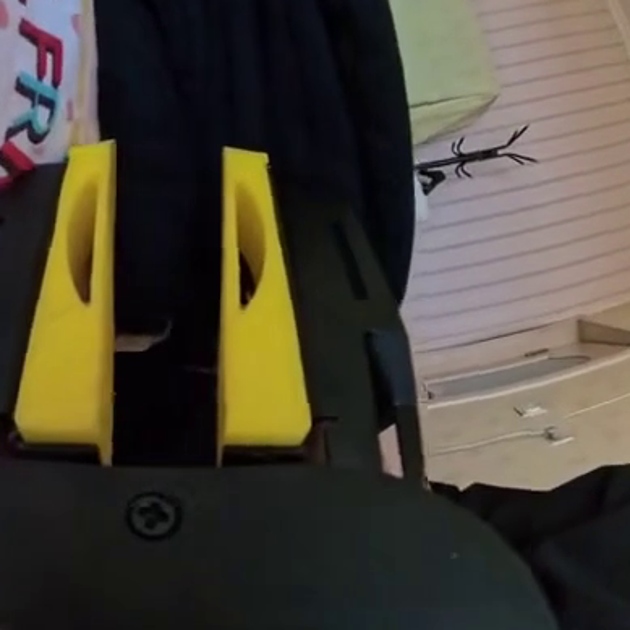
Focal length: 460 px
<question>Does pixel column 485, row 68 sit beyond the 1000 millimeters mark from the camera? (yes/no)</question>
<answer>yes</answer>
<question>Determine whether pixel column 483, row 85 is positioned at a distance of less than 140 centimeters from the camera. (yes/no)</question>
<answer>no</answer>
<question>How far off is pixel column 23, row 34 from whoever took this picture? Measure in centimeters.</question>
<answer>It's 11.0 centimeters away.</answer>
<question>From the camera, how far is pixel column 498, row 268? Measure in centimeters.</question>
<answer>Looks like 281.1 centimeters.</answer>
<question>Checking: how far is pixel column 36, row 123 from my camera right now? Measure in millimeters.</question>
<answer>Estimated at 127 millimeters.</answer>
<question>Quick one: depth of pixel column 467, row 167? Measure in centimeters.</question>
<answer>Maybe 266.7 centimeters.</answer>
